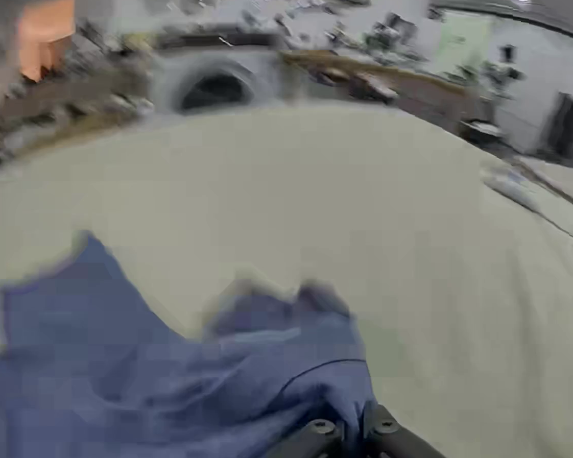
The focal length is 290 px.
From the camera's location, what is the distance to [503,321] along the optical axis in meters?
0.231

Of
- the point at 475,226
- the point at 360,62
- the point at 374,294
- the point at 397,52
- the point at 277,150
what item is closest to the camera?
the point at 374,294

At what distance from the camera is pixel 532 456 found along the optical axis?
11.6 cm

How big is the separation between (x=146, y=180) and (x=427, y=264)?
1.353 feet

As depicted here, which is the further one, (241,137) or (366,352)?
(241,137)

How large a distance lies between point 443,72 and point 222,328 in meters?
5.563

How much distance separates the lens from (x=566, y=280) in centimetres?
29.1

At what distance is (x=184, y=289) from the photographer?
0.248 meters

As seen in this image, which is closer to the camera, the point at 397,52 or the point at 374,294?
the point at 374,294

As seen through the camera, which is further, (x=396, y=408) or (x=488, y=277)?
(x=488, y=277)

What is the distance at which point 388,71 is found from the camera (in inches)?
60.28

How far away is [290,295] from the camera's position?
25.1 cm

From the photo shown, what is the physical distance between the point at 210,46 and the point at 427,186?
114.5 cm

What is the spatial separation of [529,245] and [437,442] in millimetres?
383

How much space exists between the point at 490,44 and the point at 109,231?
17.222 feet

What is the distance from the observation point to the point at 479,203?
0.450m

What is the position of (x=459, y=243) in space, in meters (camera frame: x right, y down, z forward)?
(0.230, 0.013, 0.341)

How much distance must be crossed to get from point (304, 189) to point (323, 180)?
4.8cm

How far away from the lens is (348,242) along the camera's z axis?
1.055ft

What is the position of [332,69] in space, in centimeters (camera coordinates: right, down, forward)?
(20.2, -87.1, 143.0)

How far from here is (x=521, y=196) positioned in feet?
1.551

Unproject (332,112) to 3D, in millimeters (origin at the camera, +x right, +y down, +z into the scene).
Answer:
(134, -382, 897)

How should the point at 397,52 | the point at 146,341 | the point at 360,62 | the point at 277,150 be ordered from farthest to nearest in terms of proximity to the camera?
the point at 397,52
the point at 360,62
the point at 277,150
the point at 146,341
